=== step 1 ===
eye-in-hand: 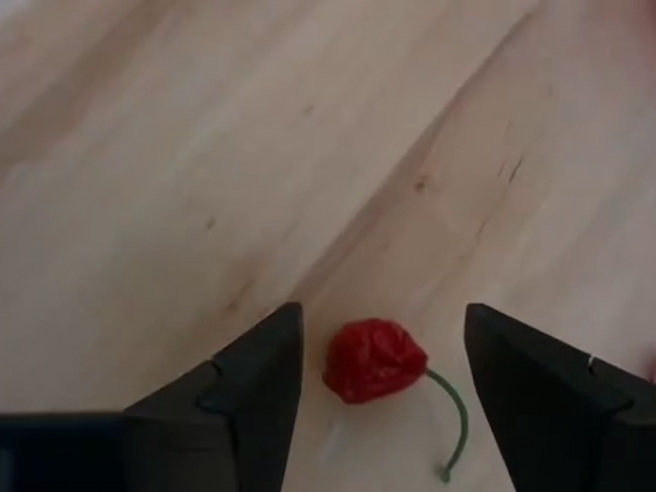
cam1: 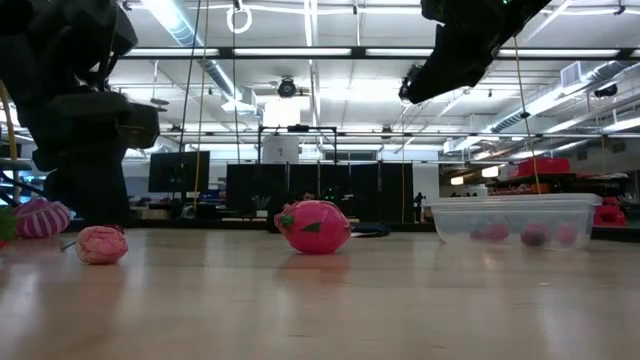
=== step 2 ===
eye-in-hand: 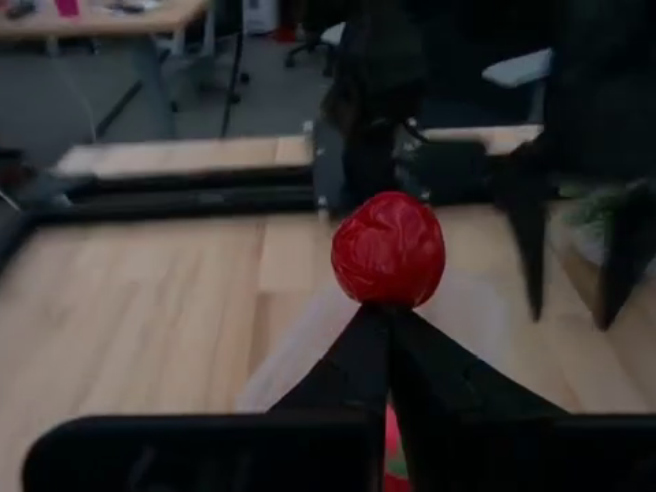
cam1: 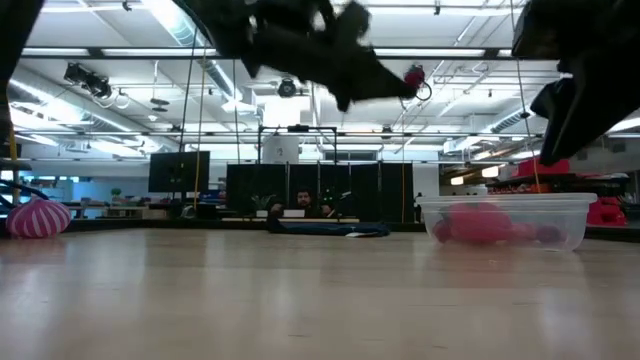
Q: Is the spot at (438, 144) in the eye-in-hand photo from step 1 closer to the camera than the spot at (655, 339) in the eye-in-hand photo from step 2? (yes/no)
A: Yes
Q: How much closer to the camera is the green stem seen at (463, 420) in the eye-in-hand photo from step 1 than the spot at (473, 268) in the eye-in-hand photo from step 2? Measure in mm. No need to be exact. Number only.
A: 279
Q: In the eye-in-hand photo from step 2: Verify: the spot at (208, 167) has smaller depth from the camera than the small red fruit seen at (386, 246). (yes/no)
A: No
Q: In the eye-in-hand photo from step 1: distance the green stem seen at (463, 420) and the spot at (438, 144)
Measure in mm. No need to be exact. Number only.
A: 86
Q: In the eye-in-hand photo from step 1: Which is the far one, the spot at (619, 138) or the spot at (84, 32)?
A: spot at (619, 138)
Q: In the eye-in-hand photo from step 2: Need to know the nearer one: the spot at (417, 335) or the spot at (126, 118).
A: spot at (417, 335)
